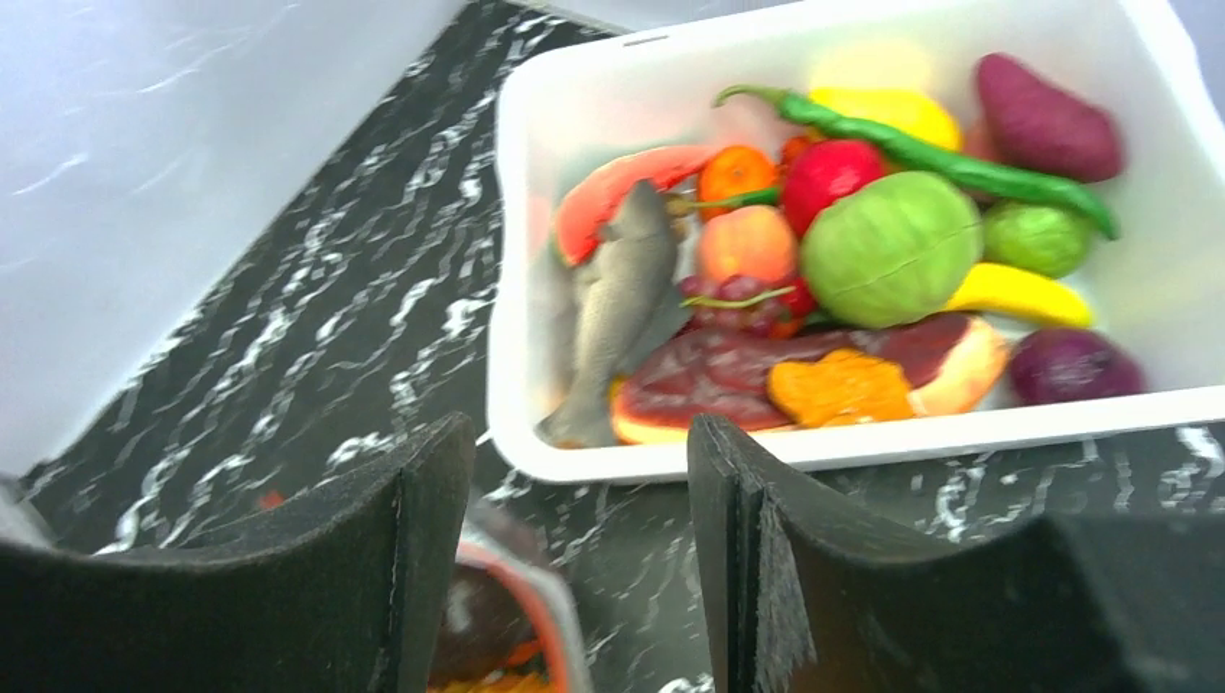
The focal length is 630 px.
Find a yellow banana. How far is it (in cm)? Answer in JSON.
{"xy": [1006, 289], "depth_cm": 42.5}
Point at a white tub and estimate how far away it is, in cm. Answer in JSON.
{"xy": [605, 100], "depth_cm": 47.3}
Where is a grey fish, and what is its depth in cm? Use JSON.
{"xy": [632, 314], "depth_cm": 41.8}
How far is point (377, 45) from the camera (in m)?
0.692
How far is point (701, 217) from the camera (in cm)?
51.2
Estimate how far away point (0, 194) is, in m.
0.493
